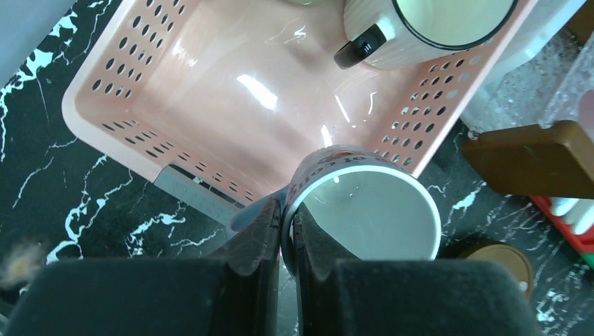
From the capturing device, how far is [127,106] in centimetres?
23.5

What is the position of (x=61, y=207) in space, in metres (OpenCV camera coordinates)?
(-0.194, 0.031, 0.253)

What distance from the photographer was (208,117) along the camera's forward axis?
0.843ft

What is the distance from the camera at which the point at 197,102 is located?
0.832ft

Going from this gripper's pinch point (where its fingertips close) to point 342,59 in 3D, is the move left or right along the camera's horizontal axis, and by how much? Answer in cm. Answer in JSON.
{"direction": "right", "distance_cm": 3.7}

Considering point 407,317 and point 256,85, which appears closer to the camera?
point 407,317

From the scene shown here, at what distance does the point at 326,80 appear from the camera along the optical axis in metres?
0.269

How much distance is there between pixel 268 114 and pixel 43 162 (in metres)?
0.189

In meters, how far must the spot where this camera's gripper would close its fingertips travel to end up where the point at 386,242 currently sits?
0.056

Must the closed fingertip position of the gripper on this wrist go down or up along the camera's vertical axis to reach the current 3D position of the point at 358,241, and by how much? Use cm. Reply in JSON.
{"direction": "down", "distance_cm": 2.3}

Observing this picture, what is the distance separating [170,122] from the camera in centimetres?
25.3

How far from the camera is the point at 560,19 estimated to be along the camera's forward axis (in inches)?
8.47

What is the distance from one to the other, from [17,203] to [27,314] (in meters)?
0.295

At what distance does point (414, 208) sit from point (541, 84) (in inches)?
9.24

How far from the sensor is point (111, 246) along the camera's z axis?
0.265 metres

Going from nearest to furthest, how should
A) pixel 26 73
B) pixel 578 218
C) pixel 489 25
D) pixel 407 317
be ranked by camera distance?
pixel 407 317, pixel 489 25, pixel 26 73, pixel 578 218

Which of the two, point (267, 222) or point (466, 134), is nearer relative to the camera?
point (267, 222)

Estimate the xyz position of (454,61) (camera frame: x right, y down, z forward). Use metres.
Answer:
(0.128, -0.086, 0.236)

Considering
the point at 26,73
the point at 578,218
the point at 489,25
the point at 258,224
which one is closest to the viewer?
the point at 258,224

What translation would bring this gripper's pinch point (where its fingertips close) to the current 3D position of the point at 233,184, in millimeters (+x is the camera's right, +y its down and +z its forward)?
(-46, -6, 102)

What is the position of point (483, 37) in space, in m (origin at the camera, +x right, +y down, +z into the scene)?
(0.119, -0.083, 0.185)

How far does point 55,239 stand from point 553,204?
1.437ft

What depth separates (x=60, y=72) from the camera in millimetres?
237

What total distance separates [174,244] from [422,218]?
0.221 meters

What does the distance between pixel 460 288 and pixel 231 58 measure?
0.834 feet

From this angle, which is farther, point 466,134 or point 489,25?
point 466,134

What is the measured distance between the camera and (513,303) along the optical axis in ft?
0.099
